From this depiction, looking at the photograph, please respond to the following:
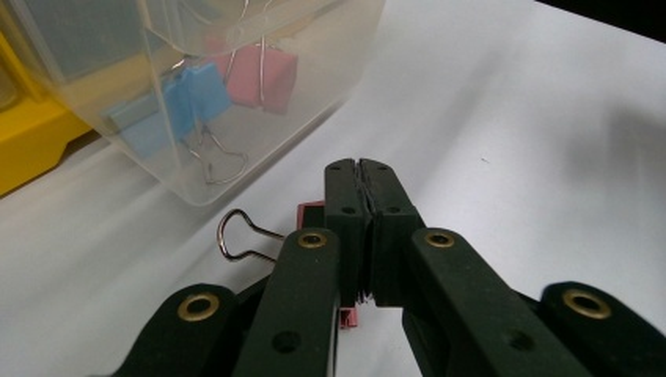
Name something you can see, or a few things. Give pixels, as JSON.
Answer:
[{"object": "drawer", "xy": [157, 87]}]

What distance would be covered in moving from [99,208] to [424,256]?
0.134m

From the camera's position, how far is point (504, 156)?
0.199 metres

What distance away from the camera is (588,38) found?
328 millimetres

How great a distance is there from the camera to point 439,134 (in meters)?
0.201

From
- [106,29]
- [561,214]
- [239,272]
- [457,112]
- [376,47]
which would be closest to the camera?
[106,29]

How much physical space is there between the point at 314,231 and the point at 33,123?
0.428 feet

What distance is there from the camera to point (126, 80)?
0.095 metres

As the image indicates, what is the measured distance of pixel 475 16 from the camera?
12.57 inches

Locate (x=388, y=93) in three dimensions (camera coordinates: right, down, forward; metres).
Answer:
(0.037, -0.061, 0.219)

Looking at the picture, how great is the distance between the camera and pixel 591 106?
251mm

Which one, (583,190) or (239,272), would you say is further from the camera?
(583,190)

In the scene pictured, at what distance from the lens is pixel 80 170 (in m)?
0.149

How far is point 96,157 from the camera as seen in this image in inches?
6.10

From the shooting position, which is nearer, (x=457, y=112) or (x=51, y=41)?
(x=51, y=41)

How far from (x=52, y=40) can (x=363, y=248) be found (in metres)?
0.112

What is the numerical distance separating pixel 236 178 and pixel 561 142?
0.205 m

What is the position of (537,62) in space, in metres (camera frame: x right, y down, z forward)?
(0.172, -0.105, 0.281)
